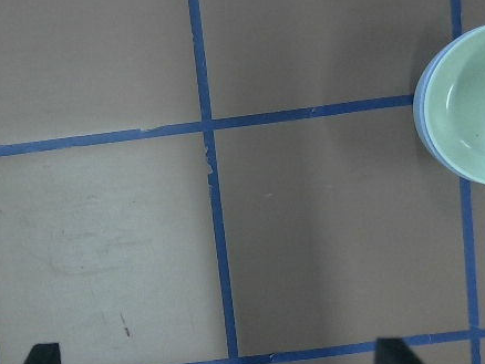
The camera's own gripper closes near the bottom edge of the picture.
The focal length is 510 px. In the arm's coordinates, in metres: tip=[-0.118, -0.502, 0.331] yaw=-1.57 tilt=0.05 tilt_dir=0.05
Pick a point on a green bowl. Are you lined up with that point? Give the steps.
Green bowl: pixel (484, 100)
Spot straight below the gripper: (191, 205)
Offset right in the image ≈ 0.277 m
Offset up in the image ≈ 0.095 m
Image right, in the arm's axes = (cos(yaw), sin(yaw)) = (cos(-1.57), sin(-1.57)) = (0.001, -1.000)
Image up, in the arm's axes = (-sin(yaw), cos(yaw)) = (1.000, 0.001)
Move = offset right · image right + offset up · image up = 0.277 · (0.001, -1.000) + 0.095 · (1.000, 0.001) = (0.095, -0.277) m
Target = tip + move = (-0.118, -0.502) + (0.095, -0.277) = (-0.023, -0.779) m
Length of the move = √(0.095² + (-0.277)²) = 0.293 m
Lined up (within 0.02 m)? 0.293 ≥ 0.02, so no
